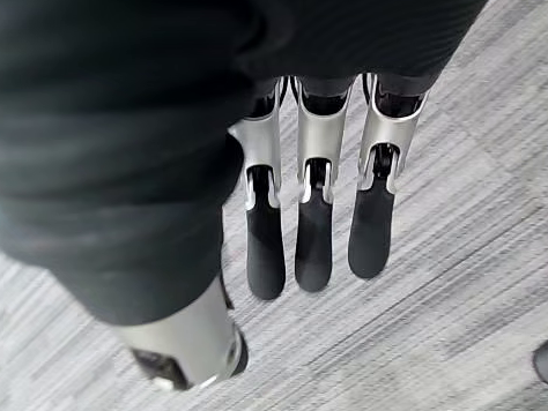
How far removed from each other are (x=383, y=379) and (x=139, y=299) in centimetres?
60.0

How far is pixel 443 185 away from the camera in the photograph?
21.95 inches

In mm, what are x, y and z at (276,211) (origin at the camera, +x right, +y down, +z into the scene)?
(1, 3, 138)

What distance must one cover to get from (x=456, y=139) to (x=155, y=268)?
1.981 feet

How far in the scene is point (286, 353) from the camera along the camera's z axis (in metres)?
0.654

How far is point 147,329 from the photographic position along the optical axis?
68 mm

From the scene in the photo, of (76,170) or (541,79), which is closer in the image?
(76,170)

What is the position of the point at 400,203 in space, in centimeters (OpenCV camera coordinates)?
(21.7, -0.3, 58.7)

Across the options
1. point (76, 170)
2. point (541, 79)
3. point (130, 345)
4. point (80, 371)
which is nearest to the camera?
point (76, 170)

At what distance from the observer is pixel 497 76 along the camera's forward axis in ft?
1.784

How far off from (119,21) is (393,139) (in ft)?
0.331

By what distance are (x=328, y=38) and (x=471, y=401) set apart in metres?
0.606

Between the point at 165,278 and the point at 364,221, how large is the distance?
0.095 meters

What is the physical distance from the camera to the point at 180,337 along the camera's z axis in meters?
0.074

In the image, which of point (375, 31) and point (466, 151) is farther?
point (466, 151)

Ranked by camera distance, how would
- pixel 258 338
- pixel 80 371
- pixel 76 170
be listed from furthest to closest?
pixel 80 371 > pixel 258 338 > pixel 76 170

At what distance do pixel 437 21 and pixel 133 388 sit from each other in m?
0.980

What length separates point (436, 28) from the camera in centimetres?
7.1

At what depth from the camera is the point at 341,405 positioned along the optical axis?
58.7 cm

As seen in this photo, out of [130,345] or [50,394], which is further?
[50,394]

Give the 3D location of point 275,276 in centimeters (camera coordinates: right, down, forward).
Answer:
(0.1, 2.6, 12.6)

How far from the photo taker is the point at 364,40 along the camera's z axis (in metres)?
0.070

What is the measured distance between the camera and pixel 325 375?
2.001 feet
